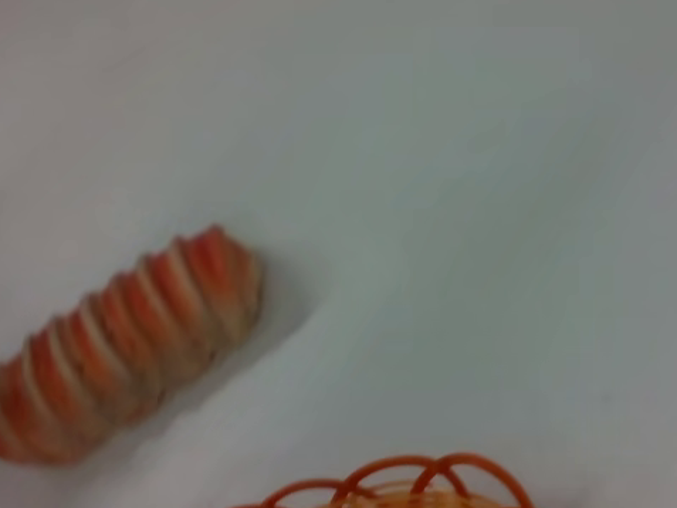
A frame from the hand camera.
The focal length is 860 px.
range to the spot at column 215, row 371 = 15 in
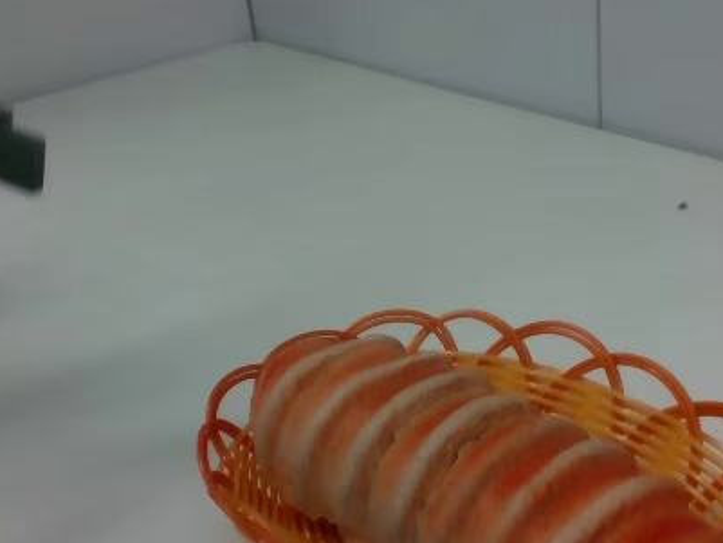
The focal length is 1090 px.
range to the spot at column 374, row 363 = 12 in
